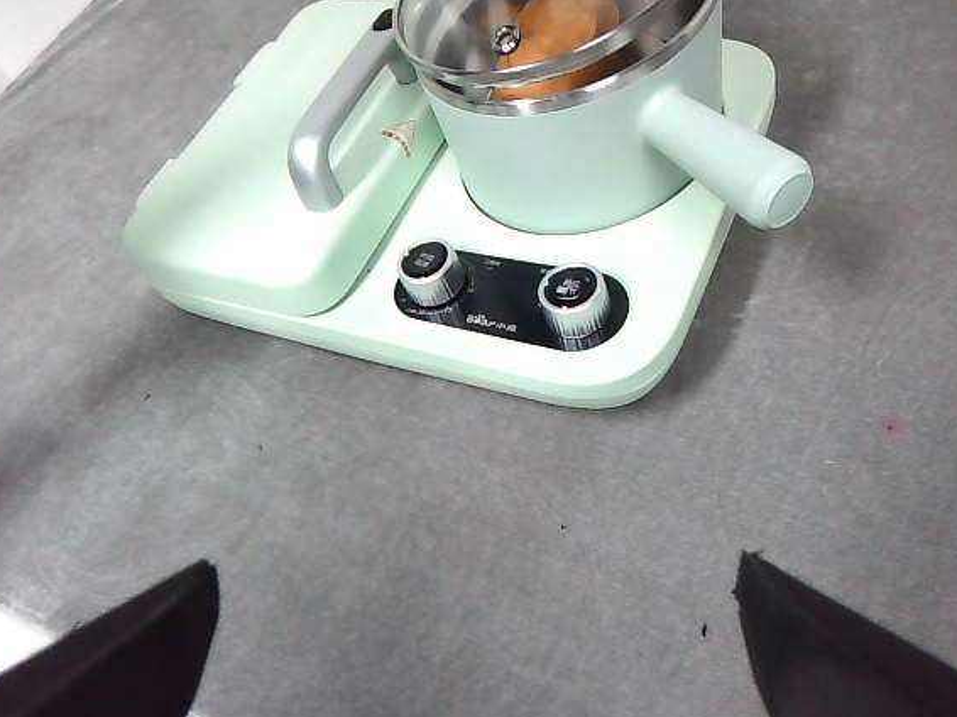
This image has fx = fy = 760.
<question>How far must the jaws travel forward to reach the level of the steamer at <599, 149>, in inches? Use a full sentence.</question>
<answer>Along the tool axis, the steamer at <599, 149> sits beyond the tool tip by 11.2 inches.</answer>
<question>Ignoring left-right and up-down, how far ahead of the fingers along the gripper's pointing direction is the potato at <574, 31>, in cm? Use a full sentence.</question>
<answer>In the gripper's forward direction, the gap from the tips to the potato at <574, 31> measures 31.8 centimetres.</answer>
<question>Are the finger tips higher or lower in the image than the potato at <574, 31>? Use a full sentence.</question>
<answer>In the image, the finger tips appear lower than the potato at <574, 31>.</answer>
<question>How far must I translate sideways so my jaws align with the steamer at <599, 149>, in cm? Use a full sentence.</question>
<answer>The left-right offset of the steamer at <599, 149> with respect to the end effector is 5.9 centimetres to the right.</answer>
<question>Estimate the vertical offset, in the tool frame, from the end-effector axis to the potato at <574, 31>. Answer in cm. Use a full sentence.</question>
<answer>The up/down offset of the potato at <574, 31> from the tool axis, in the gripper's frame, is 10.5 centimetres up.</answer>
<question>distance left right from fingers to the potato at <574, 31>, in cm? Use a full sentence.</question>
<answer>Taken left-right from the claw, the potato at <574, 31> is located 4.8 centimetres to the right.</answer>
